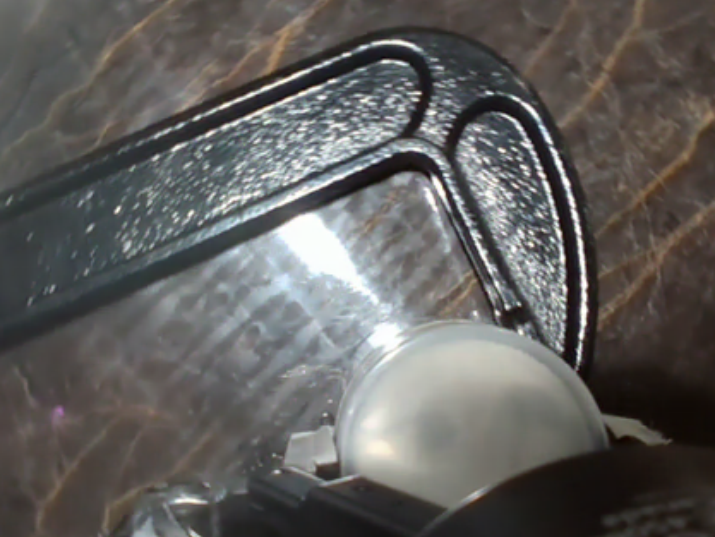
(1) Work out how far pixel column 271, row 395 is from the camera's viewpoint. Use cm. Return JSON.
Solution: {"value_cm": 26.5}
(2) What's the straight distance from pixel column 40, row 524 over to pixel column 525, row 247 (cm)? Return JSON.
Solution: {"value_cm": 18.8}
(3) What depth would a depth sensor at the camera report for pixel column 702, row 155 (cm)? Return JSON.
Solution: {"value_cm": 27.0}
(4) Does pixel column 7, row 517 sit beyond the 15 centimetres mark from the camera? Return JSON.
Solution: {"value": true}
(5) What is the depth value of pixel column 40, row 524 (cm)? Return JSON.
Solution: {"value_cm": 26.3}
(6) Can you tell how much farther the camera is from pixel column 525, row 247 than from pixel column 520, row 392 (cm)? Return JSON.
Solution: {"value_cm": 7.1}
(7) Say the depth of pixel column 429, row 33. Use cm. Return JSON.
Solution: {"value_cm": 26.5}
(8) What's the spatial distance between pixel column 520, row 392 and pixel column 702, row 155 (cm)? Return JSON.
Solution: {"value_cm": 13.7}
